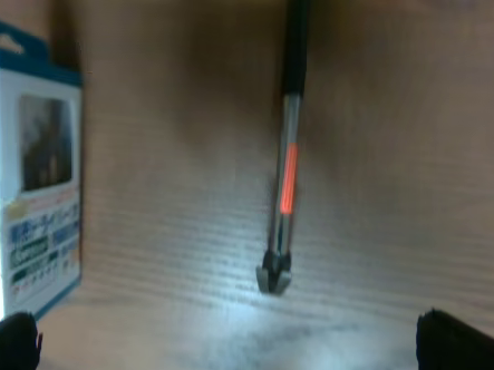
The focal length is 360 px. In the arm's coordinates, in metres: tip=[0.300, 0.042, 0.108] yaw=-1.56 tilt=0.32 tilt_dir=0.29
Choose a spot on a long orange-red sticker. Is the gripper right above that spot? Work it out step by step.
Long orange-red sticker: pixel (291, 162)
Going straight down, the gripper lands at: (255, 228)
Error right in the image ≈ 0.018 m
Error up in the image ≈ 0.041 m
Image right, in the arm's axes = (cos(yaw), sin(yaw)) = (cos(-1.56), sin(-1.56)) = (0.011, -1.000)
Image up, in the arm's axes = (-sin(yaw), cos(yaw)) = (1.000, 0.011)
Move = error right × image right + error up × image up = 0.018 × (0.011, -1.000) + 0.041 × (1.000, 0.011) = (0.041, -0.018) m
Goal = tip + move = (0.300, 0.042) + (0.041, -0.018) = (0.341, 0.024) m
Distance to move = √(0.041² + (-0.018)²) = 0.045 m
Lined up (within 0.02 m)? 0.045 ≥ 0.02, so no
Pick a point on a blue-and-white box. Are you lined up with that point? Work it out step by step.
Blue-and-white box: pixel (10, 96)
Going straight down, the gripper lands at: (255, 228)
Error right in the image ≈ -0.100 m
Error up in the image ≈ 0.067 m
Image right, in the arm's axes = (cos(yaw), sin(yaw)) = (cos(-1.56), sin(-1.56)) = (0.011, -1.000)
Image up, in the arm's axes = (-sin(yaw), cos(yaw)) = (1.000, 0.011)
Move = error right × image right + error up × image up = -0.100 × (0.011, -1.000) + 0.067 × (1.000, 0.011) = (0.066, 0.101) m
Goal = tip + move = (0.300, 0.042) + (0.066, 0.101) = (0.366, 0.143) m
Distance to move = √(0.066² + 0.101²) = 0.121 m
Lined up (within 0.02 m)? 0.121 ≥ 0.02, so no
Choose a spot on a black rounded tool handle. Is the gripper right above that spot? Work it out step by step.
Black rounded tool handle: pixel (300, 22)
Going straight down, the gripper lands at: (255, 228)
Error right in the image ≈ 0.021 m
Error up in the image ≈ 0.113 m
Image right, in the arm's axes = (cos(yaw), sin(yaw)) = (cos(-1.56), sin(-1.56)) = (0.011, -1.000)
Image up, in the arm's axes = (-sin(yaw), cos(yaw)) = (1.000, 0.011)
Move = error right × image right + error up × image up = 0.021 × (0.011, -1.000) + 0.113 × (1.000, 0.011) = (0.113, -0.020) m
Goal = tip + move = (0.300, 0.042) + (0.113, -0.020) = (0.413, 0.022) m
Distance to move = √(0.113² + (-0.020)²) = 0.115 m
Lined up (within 0.02 m)? 0.115 ≥ 0.02, so no
